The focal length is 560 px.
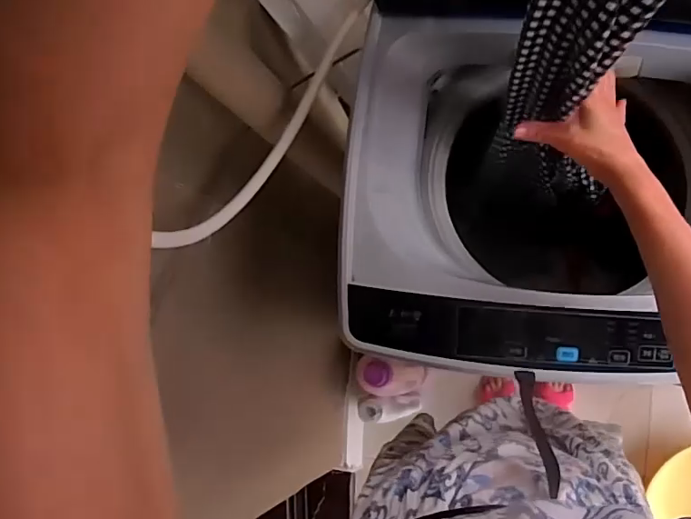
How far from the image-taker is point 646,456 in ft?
4.116

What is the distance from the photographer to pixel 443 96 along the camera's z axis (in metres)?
0.801

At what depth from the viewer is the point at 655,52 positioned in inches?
23.15

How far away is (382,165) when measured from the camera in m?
0.654

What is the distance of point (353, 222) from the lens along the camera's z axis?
65.5 centimetres

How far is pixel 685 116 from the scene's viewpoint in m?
0.676

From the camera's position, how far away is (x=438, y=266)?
0.646 metres

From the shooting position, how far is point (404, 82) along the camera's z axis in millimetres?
667
